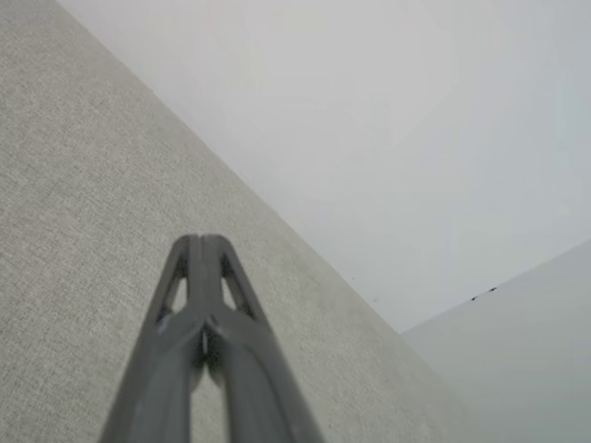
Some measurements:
Checking the spot at (82, 403) against the spot at (453, 180), the farther from the camera turns out to be the spot at (453, 180).
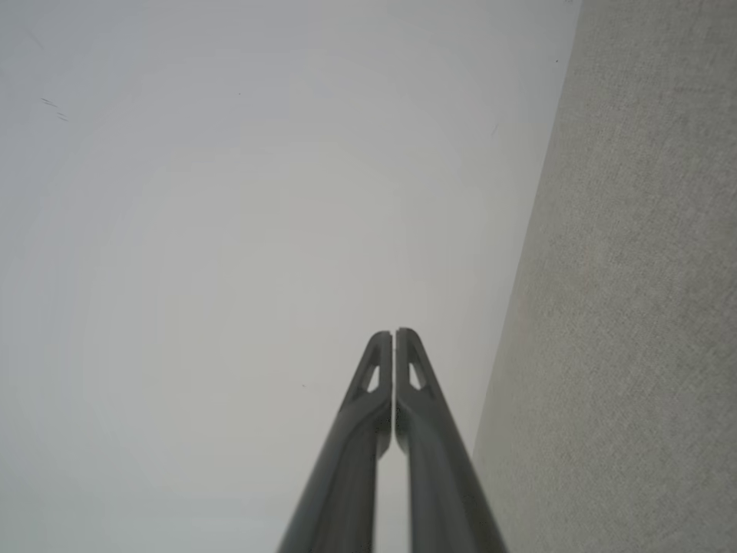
Checking the spot at (206, 160) against the spot at (675, 65), the farther from the camera turns out to be the spot at (206, 160).
